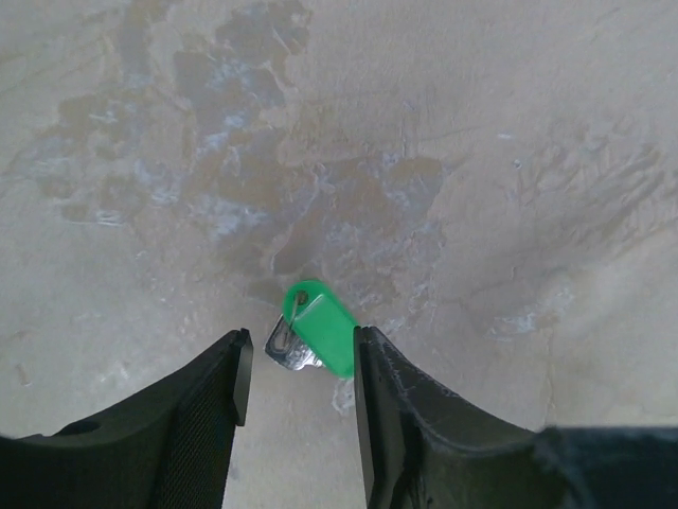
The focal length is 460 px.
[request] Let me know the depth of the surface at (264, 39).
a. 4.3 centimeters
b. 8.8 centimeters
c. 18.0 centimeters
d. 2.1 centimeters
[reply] c
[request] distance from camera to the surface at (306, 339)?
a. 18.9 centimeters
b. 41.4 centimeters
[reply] a
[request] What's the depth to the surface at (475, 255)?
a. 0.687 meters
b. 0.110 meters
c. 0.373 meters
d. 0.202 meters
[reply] d
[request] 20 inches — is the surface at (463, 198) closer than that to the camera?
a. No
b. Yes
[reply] b
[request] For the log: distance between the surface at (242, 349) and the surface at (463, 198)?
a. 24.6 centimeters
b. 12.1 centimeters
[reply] b
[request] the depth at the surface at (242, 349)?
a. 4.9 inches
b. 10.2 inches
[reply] a
